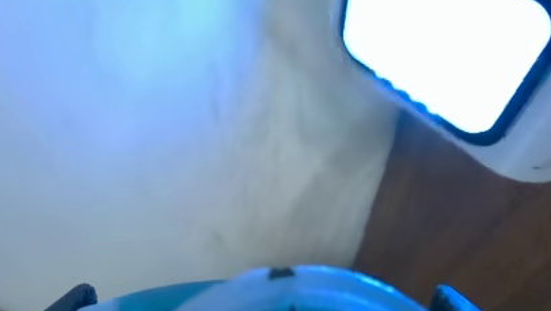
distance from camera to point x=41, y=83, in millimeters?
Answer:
223 mm
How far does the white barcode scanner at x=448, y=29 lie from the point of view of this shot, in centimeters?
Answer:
15.6 cm
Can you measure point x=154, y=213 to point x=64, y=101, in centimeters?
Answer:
14.7 cm
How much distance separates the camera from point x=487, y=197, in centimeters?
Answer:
29.1 cm
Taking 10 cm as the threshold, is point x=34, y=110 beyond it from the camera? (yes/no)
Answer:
yes
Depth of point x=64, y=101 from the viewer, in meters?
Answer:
0.238 m
